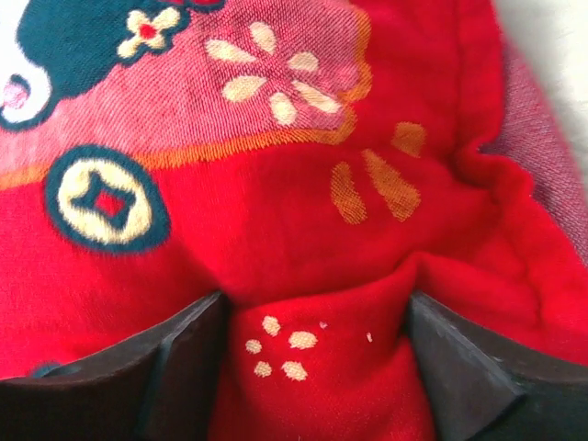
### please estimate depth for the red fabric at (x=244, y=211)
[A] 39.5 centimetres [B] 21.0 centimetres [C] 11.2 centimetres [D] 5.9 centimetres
C

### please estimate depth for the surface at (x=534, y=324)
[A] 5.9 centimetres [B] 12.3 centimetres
B

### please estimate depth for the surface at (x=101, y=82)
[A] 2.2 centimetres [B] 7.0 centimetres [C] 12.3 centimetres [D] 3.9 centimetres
C

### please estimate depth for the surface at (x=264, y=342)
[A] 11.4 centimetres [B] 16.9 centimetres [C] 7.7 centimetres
A

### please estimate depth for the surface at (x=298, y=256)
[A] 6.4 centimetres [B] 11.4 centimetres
B

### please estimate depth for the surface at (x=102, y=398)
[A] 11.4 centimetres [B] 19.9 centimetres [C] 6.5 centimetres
C

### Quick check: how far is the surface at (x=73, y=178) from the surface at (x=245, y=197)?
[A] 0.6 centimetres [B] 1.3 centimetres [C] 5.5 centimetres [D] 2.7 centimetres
C

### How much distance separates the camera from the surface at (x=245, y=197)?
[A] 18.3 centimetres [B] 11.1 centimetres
B

